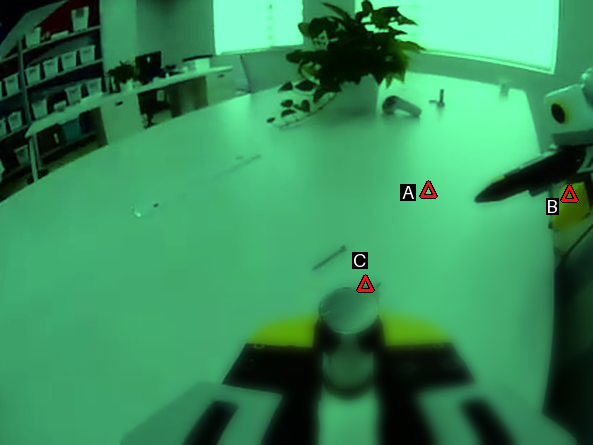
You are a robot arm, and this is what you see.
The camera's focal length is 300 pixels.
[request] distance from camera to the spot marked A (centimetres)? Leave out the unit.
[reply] 45.2
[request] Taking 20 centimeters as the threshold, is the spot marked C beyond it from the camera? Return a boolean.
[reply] True
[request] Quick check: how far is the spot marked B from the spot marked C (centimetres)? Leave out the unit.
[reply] 22.5
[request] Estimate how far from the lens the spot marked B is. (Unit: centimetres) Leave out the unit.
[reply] 17.6
